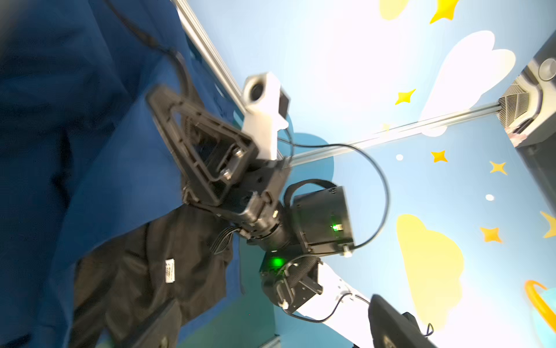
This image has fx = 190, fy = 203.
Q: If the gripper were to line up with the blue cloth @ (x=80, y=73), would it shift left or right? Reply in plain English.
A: From what I can see, left.
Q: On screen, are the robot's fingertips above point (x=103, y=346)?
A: Yes.
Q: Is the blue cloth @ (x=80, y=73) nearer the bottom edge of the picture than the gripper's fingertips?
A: No.
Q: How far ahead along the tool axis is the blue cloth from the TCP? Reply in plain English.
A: That'd be 16.3cm.
